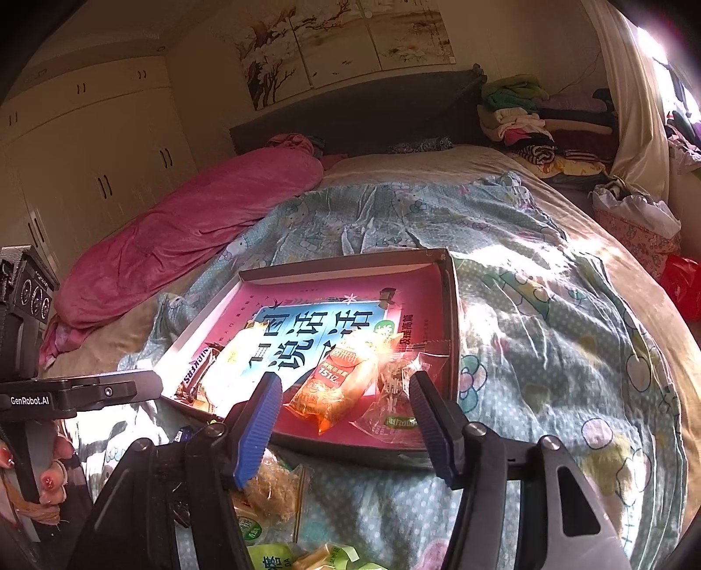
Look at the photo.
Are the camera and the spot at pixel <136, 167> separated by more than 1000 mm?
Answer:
Yep.
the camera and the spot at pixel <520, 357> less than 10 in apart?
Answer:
Yep.
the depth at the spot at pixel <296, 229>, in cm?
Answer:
Approx. 57.6 cm.
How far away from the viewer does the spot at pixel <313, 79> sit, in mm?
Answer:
Approx. 1630 mm.
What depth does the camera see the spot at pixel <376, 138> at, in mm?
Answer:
Approx. 1684 mm.
